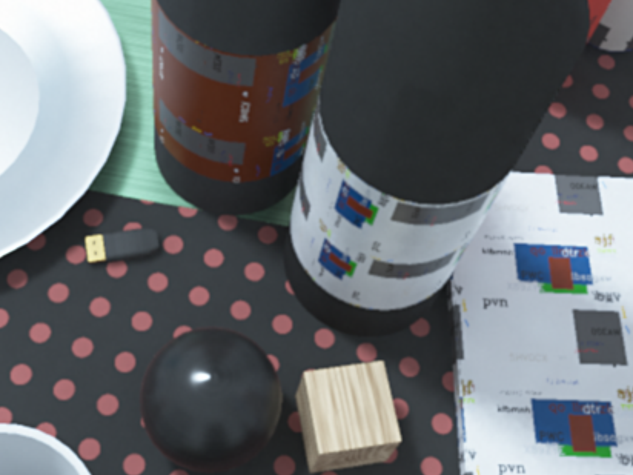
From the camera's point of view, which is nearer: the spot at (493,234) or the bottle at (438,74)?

the bottle at (438,74)

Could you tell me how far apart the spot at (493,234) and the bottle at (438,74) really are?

24.8 centimetres

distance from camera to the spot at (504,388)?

55.1 centimetres

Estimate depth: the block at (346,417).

50.5 centimetres

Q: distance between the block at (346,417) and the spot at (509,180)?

17.9 centimetres

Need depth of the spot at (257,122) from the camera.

49.6 centimetres

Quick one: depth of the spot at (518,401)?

54.8 centimetres

